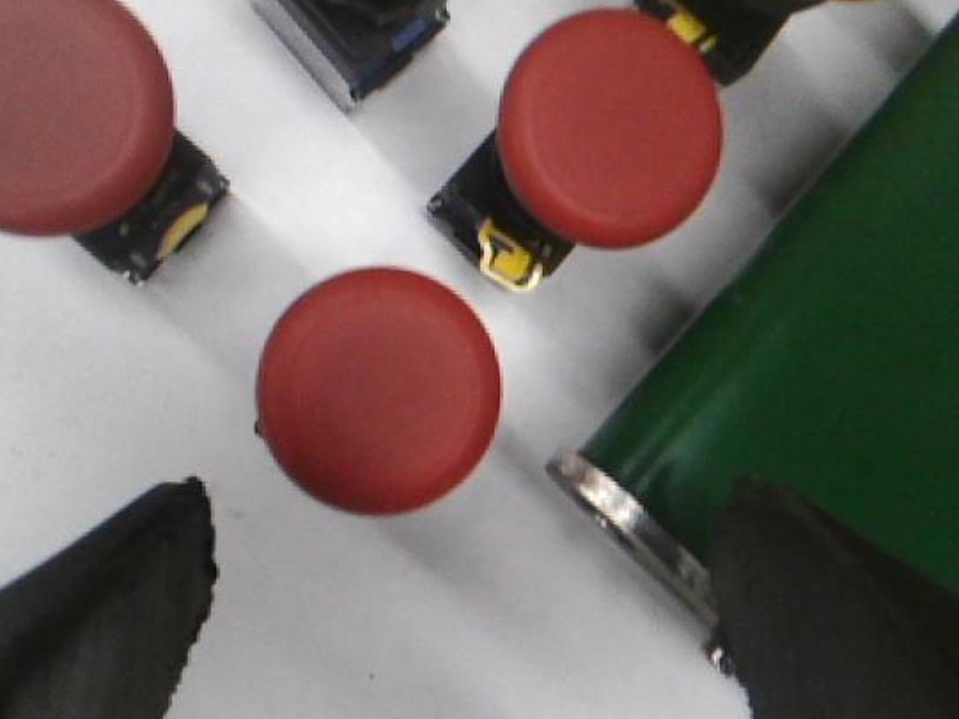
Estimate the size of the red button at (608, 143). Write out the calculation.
Actual span ≈ 3.8 cm
Edges: (608, 11), (608, 247)
Span in pixels = 247 - 11 = 236 px
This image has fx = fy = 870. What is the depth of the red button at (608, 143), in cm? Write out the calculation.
Distance = focal length × actual span / span in pixels = 870 × 3.8 / 236 = 14.0 cm
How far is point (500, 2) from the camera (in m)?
0.216
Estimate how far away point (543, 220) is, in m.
0.143
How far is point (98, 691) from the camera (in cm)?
8.5
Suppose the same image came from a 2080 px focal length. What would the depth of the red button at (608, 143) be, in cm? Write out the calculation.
Distance = focal length × actual span / span in pixels = 2080 × 3.8 / 236 = 33.5 cm
